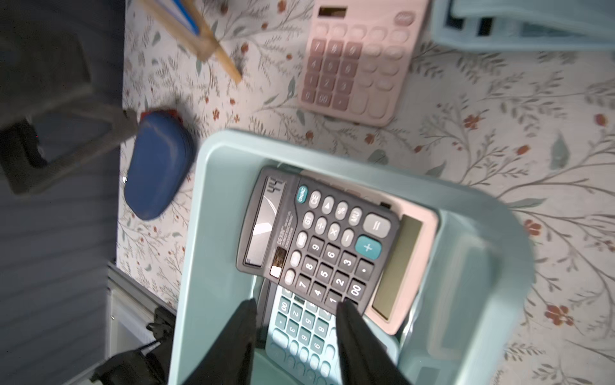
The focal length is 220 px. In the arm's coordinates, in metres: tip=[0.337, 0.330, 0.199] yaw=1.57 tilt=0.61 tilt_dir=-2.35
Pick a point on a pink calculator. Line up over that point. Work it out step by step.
Pink calculator: at (364, 34)
Spot straight below the gripper: (357, 239)
Error right in the image ≈ -0.004 m
Error up in the image ≈ 0.200 m
Image right, in the arm's axes = (cos(yaw), sin(yaw)) = (cos(1.57), sin(1.57)) = (0.001, 1.000)
Image up, in the arm's axes = (-sin(yaw), cos(yaw)) = (-1.000, 0.001)
Move = error right · image right + error up · image up = -0.004 · (0.001, 1.000) + 0.200 · (-1.000, 0.001) = (-0.200, -0.004) m
New position = tip + move = (0.337, 0.330) + (-0.200, -0.004) = (0.137, 0.326) m
Distance to move = √((-0.200)² + (-0.004)²) = 0.200 m
Lined up before moving (within 0.02 m)? 0.200 ≥ 0.02, so no
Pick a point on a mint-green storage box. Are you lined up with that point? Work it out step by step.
Mint-green storage box: at (477, 281)
Spot straight below the gripper: (357, 239)
Error right in the image ≈ 0.078 m
Error up in the image ≈ 0.001 m
Image right, in the arm's axes = (cos(yaw), sin(yaw)) = (cos(1.57), sin(1.57)) = (0.001, 1.000)
Image up, in the arm's axes = (-sin(yaw), cos(yaw)) = (-1.000, 0.001)
Move = error right · image right + error up · image up = 0.078 · (0.001, 1.000) + 0.001 · (-1.000, 0.001) = (-0.001, 0.078) m
New position = tip + move = (0.337, 0.330) + (-0.001, 0.078) = (0.336, 0.408) m
Distance to move = √((-0.001)² + 0.078²) = 0.078 m
Lined up (within 0.02 m)? 0.078 ≥ 0.02, so no
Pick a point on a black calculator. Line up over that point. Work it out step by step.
Black calculator: at (317, 239)
Spot straight below the gripper: (357, 239)
Error right in the image ≈ -0.039 m
Error up in the image ≈ -0.003 m
Image right, in the arm's axes = (cos(yaw), sin(yaw)) = (cos(1.57), sin(1.57)) = (0.001, 1.000)
Image up, in the arm's axes = (-sin(yaw), cos(yaw)) = (-1.000, 0.001)
Move = error right · image right + error up · image up = -0.039 · (0.001, 1.000) + (-0.003) · (-1.000, 0.001) = (0.003, -0.039) m
New position = tip + move = (0.337, 0.330) + (0.003, -0.039) = (0.340, 0.291) m
Distance to move = √(0.003² + (-0.039)²) = 0.039 m
Lined up before moving (within 0.02 m)? 0.039 ≥ 0.02, so no
